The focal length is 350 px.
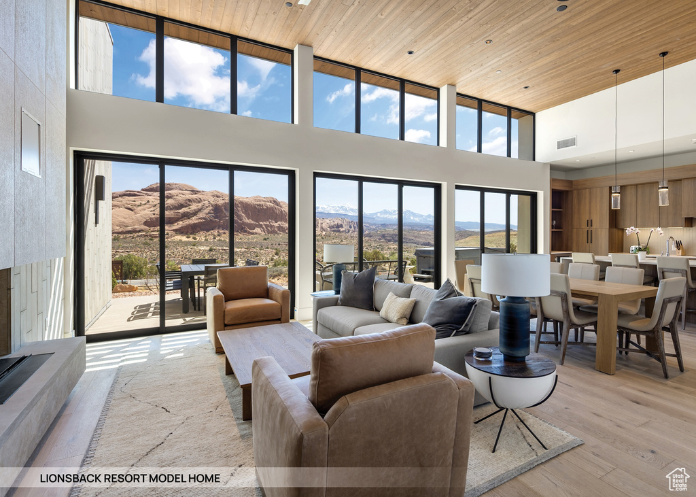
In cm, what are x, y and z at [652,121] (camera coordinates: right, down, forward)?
(511, -214, 584)

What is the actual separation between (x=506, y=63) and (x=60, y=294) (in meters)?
6.81

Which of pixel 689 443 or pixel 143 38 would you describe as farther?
pixel 143 38

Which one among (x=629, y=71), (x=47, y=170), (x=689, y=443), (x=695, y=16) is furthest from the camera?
(x=629, y=71)

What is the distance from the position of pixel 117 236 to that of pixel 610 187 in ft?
30.7

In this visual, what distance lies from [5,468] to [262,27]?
497 cm

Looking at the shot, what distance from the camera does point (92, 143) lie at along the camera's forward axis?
4.03 meters

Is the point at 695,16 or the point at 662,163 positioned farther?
the point at 662,163

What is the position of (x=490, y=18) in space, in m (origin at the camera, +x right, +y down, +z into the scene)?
(1.74, -2.82, 4.25)

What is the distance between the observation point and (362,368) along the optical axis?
1.40 m

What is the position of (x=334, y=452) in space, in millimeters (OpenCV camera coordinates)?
(-50, 731, 1246)

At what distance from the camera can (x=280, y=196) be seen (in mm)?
5273

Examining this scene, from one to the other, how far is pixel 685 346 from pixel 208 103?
21.6ft

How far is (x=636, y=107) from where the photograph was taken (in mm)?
6027

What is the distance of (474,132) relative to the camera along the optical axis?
7074 mm

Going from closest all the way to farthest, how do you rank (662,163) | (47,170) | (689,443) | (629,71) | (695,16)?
(689,443) < (47,170) < (695,16) < (629,71) < (662,163)

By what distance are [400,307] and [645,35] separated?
497 centimetres

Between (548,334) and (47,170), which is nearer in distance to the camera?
(47,170)

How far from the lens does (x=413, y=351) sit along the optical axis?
4.98 feet

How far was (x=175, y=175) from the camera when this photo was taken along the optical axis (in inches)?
180

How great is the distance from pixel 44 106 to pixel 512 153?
7.73 metres

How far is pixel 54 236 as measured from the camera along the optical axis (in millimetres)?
3195

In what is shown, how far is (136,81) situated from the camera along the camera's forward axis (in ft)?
14.4
